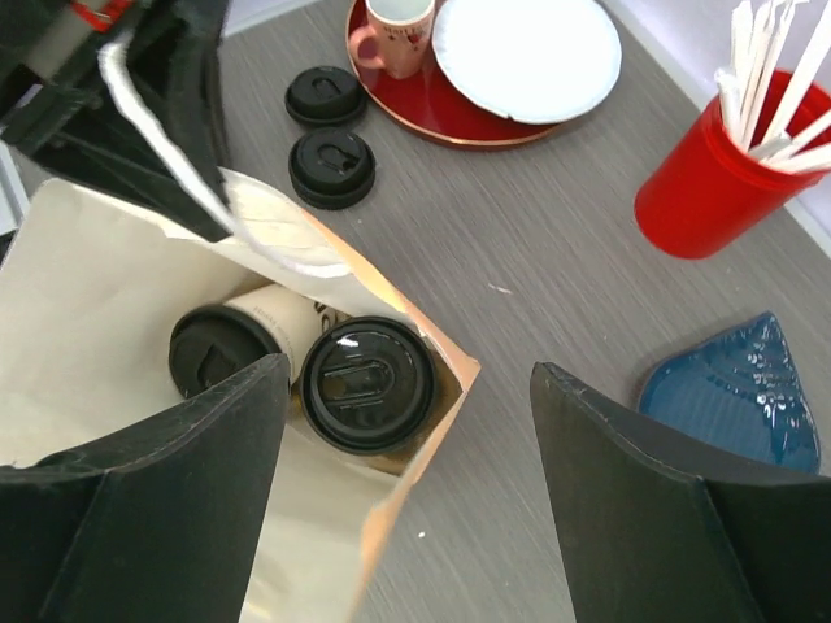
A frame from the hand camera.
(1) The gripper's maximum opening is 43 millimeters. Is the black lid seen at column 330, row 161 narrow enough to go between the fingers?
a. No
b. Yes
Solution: a
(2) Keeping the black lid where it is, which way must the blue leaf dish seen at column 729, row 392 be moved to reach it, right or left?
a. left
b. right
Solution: a
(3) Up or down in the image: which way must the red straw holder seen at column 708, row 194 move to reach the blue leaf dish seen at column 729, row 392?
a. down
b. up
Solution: a
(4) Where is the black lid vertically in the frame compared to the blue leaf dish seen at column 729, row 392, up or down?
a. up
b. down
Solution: a
